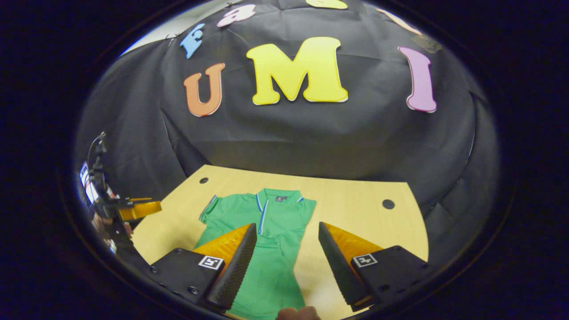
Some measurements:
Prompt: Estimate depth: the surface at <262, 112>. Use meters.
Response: 0.509 m

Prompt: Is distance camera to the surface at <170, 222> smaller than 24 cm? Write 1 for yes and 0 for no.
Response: 0

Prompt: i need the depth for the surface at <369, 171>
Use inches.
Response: 20.5 in

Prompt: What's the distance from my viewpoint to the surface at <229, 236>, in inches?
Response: 4.2 in

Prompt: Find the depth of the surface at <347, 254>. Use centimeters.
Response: 7.6 cm

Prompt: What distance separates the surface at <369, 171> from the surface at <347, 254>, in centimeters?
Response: 54.2 cm

